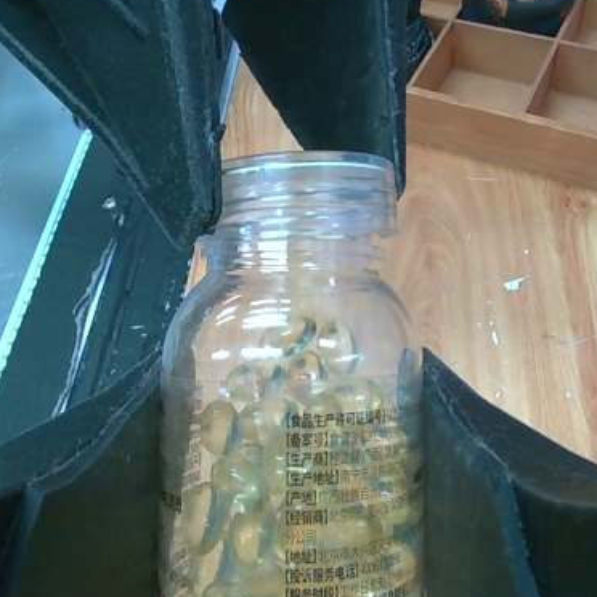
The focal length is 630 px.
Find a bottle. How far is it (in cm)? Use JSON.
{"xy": [291, 507], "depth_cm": 9.5}
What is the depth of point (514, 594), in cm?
6.5
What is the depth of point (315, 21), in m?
0.141
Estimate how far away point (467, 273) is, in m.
0.418
